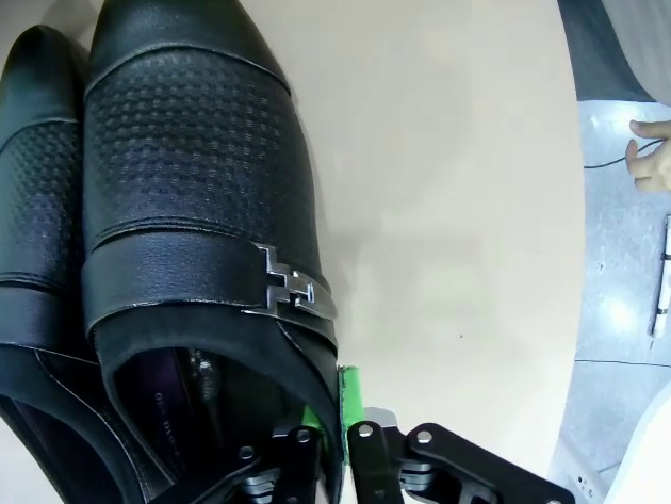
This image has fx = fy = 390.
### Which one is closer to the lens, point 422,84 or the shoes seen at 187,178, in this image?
the shoes seen at 187,178

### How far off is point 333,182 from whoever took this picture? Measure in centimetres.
18.3cm

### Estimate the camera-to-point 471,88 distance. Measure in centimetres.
17.4cm

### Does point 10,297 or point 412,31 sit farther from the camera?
point 412,31

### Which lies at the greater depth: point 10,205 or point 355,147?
point 355,147

